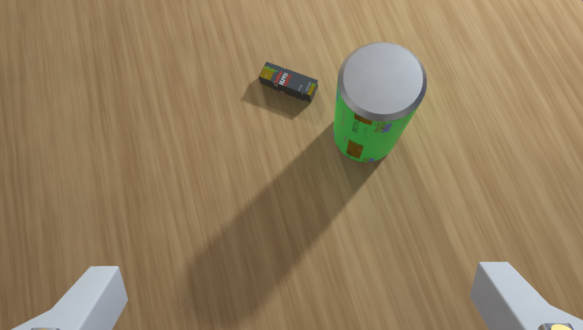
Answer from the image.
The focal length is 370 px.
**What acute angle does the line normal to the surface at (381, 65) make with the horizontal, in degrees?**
90°

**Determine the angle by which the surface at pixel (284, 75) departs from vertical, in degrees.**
90°

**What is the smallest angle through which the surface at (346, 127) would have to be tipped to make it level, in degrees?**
90°

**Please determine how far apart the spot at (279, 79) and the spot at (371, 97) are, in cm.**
15 centimetres

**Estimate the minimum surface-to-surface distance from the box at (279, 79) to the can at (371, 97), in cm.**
3 centimetres

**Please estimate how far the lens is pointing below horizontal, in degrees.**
75°

